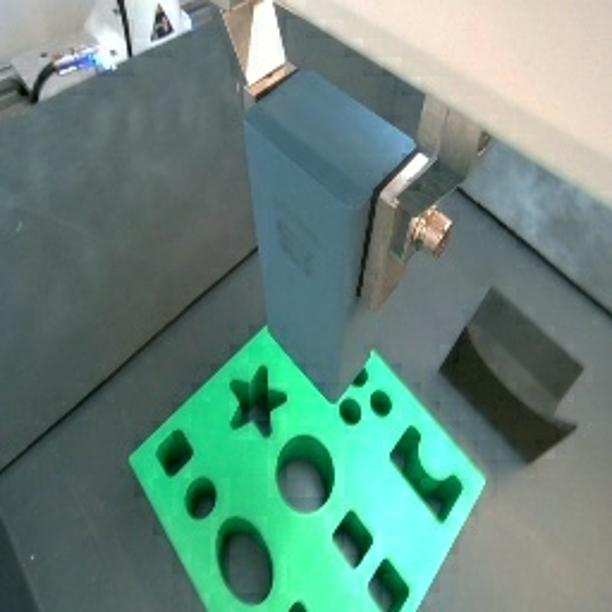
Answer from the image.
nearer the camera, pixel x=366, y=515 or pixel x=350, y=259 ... pixel x=350, y=259
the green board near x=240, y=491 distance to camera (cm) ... 31.9
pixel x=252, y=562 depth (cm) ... 33.8
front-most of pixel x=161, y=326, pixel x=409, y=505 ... pixel x=409, y=505
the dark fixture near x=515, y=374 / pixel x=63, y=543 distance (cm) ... 49.1
